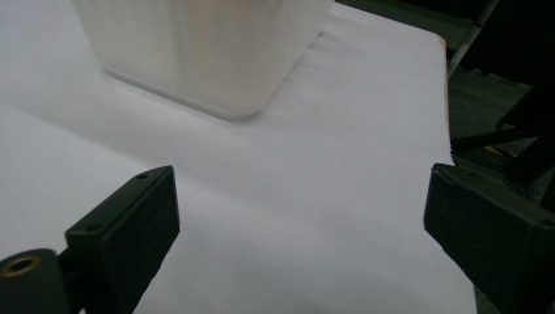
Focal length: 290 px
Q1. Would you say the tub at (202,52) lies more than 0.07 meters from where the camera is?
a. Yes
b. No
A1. a.

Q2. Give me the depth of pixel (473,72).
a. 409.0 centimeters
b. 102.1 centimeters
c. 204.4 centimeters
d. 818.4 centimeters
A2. c.

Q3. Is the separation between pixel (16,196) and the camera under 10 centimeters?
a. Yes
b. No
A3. b.

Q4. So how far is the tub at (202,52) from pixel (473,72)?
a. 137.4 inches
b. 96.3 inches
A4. b.

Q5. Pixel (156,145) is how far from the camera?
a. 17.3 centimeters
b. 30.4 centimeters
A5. a.

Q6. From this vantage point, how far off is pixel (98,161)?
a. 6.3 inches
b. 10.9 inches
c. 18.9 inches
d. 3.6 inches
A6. a.

